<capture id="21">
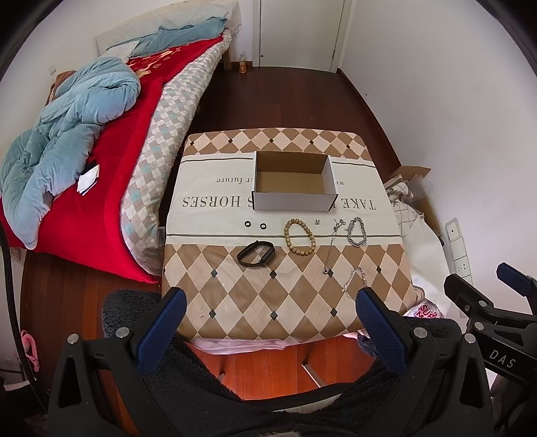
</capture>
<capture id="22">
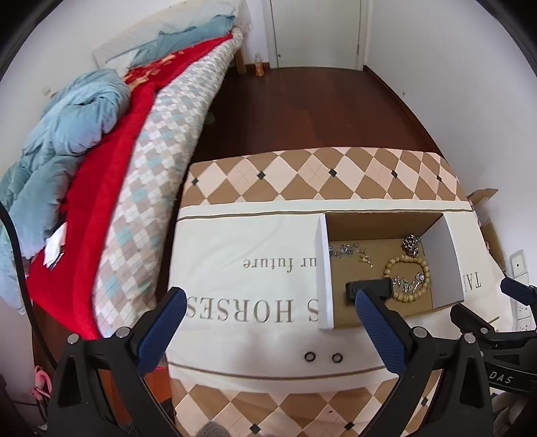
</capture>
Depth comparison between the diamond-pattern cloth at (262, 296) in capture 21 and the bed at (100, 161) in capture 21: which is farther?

The farther one is the bed.

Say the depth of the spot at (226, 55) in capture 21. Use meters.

I'd estimate 1.514 meters.

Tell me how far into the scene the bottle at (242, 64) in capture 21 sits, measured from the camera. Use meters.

The camera is 1.597 meters from the bottle at (242, 64) in capture 21.

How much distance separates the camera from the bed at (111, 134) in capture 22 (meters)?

Roughly 0.405 meters from the viewpoint.

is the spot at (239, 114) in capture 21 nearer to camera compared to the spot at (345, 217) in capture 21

No

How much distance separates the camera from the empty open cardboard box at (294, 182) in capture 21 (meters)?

It's 0.505 meters away.

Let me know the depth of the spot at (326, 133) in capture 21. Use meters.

0.597 meters, roughly.

